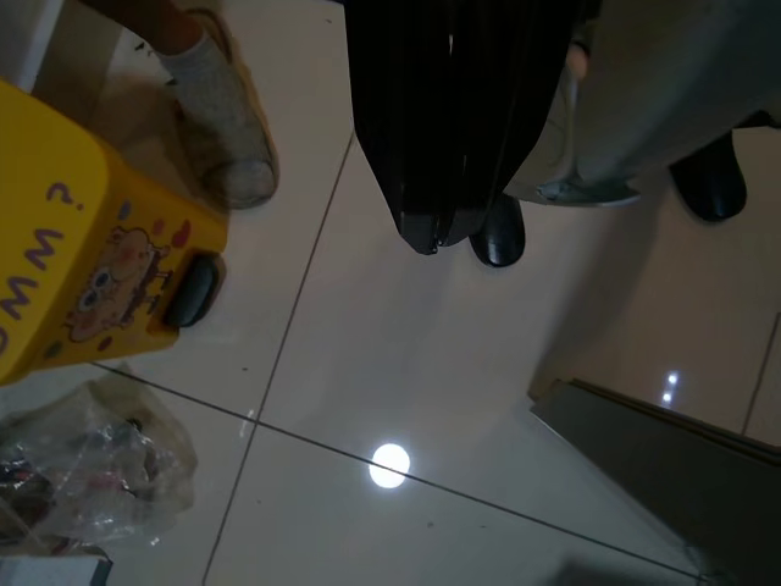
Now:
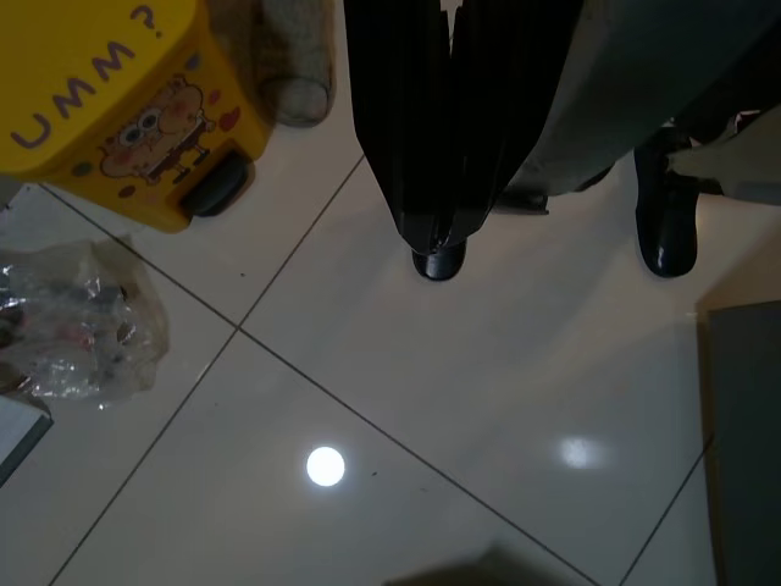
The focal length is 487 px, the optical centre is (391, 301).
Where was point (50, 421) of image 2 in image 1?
[109, 563]
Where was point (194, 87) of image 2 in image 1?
[135, 230]
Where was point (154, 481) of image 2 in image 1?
out of view
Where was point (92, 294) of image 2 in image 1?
[108, 438]
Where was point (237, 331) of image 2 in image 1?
[257, 425]
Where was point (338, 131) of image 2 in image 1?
[293, 198]
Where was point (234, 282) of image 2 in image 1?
[239, 378]
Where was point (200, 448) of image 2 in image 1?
[258, 547]
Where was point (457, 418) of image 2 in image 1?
[494, 447]
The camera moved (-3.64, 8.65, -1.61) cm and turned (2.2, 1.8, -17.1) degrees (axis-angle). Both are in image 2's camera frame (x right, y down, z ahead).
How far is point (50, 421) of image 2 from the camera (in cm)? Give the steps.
Match in image 1: (109, 563)
Lens distortion: small
Without the rotation = (109, 563) rotated by (-2.2, -1.8, 17.1) degrees = (12, 492)
Shift in y = 492 - 421 = 71 px
Pixels from centre = 492 - 301 = 191 px
Depth = (focal length * move down - pixels from centre * move ahead) / shift = (487 * 8.65 - 191 * (-1.61)) / 71 = (4212.55 - (-307.51)) / 71 = 4520.06 / 71 = 63.7 cm
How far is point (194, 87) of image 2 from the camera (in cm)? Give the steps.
Match in image 1: (135, 230)
Lens distortion: small
Without the rotation = (135, 230) rotated by (-2.2, -1.8, 17.1) degrees = (147, 173)
Shift in y = 173 - 87 = 86 px
Pixels from centre = 173 - 301 = -128 px
Depth = (focal length * move down - pixels from centre * move ahead) / shift = (487 * 8.65 - (-128) * (-1.61)) / 86 = (4212.55 - 206.08) / 86 = 4006.47 / 86 = 46.6 cm
